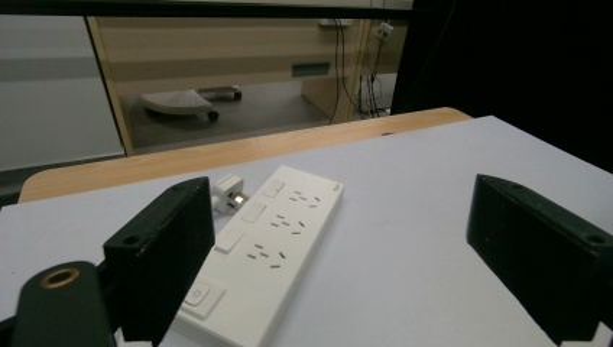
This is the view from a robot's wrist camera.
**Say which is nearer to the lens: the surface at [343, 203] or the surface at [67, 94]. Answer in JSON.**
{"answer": "surface at [343, 203]"}

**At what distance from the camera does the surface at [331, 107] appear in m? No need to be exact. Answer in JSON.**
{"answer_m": 1.9}

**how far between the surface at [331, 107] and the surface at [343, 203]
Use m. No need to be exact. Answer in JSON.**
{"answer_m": 1.6}

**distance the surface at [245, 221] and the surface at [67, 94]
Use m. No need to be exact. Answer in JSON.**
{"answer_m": 1.3}

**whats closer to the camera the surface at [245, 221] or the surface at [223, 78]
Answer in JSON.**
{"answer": "surface at [245, 221]"}

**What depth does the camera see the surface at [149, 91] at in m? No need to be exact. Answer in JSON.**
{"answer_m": 1.4}

